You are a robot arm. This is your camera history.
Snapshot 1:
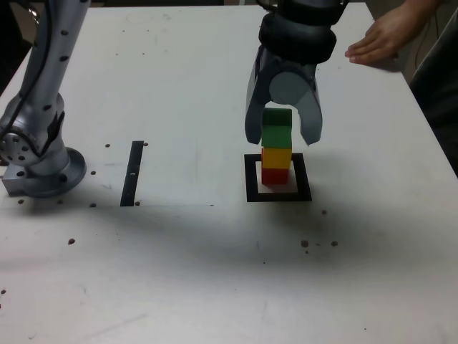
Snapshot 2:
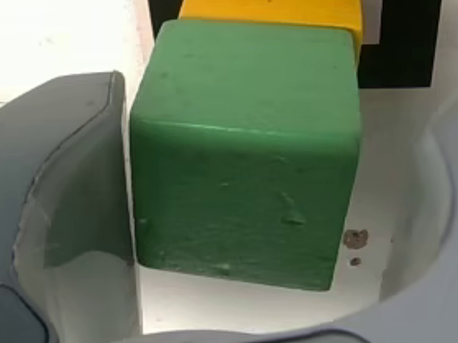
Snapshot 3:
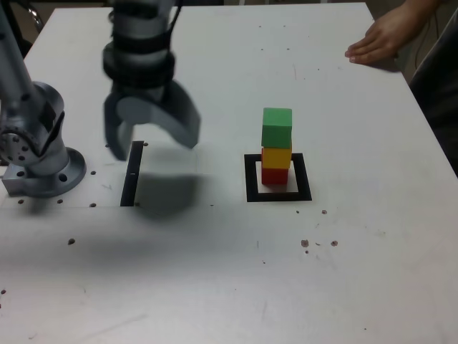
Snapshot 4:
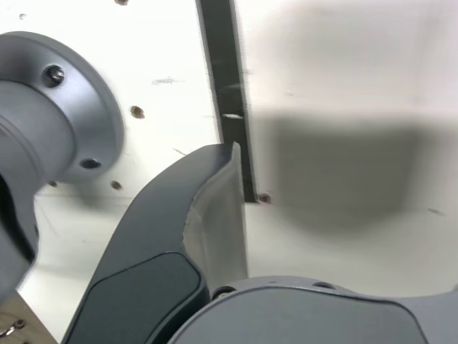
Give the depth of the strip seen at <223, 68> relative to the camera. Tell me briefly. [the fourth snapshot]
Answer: Approximately 186mm.
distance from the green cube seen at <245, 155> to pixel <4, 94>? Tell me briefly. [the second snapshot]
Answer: About 183mm apart.
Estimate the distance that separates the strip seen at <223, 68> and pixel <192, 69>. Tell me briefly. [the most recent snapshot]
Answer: Somewhere around 18mm.
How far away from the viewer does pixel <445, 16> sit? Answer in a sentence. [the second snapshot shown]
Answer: I'd estimate 224mm.
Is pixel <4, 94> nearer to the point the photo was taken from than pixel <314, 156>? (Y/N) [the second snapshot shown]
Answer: N
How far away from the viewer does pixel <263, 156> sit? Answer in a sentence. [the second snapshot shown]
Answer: I'd estimate 108mm.
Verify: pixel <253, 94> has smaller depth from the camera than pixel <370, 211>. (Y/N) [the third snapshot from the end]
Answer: Y
